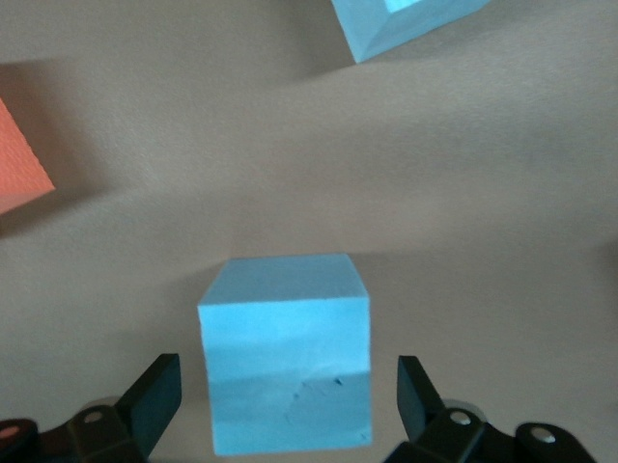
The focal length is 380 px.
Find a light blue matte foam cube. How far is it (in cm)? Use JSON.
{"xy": [284, 320], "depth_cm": 13.1}
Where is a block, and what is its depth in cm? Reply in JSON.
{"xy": [377, 26], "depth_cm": 12.3}
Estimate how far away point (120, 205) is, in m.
0.176
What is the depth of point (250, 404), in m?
0.136
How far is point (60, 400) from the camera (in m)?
0.197
